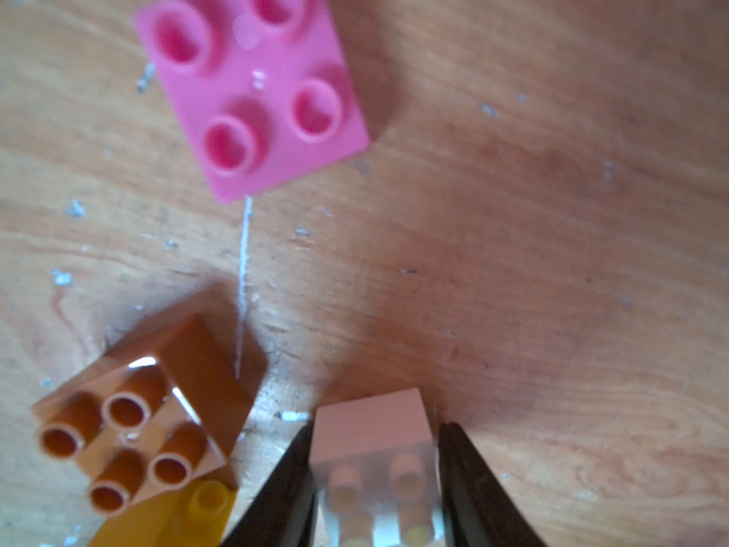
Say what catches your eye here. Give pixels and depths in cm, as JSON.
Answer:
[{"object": "white brick", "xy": [373, 455], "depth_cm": 7.7}, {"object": "pink brick", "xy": [250, 95], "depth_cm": 5.6}, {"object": "brown brick", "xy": [150, 416], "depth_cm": 7.0}]

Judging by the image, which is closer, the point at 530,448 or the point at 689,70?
the point at 689,70

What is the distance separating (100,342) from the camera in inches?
3.57

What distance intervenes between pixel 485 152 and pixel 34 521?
17.7cm

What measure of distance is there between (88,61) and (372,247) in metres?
0.077

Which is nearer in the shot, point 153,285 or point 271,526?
point 271,526

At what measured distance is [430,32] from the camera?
7.1 cm

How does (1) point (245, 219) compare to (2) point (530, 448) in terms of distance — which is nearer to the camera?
(1) point (245, 219)

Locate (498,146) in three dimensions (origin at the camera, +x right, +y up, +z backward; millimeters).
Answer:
(35, 31, -78)

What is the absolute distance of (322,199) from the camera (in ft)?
0.267

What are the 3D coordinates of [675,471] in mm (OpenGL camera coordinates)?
(116, -68, -109)

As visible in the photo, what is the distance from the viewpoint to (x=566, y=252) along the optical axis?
0.284ft

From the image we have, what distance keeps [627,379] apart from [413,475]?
0.263 ft

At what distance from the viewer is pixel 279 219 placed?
0.082 metres

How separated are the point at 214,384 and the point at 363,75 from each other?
0.083 metres

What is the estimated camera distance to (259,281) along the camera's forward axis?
0.285 ft

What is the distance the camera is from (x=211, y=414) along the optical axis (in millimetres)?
79

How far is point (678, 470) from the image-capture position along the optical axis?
0.359 ft
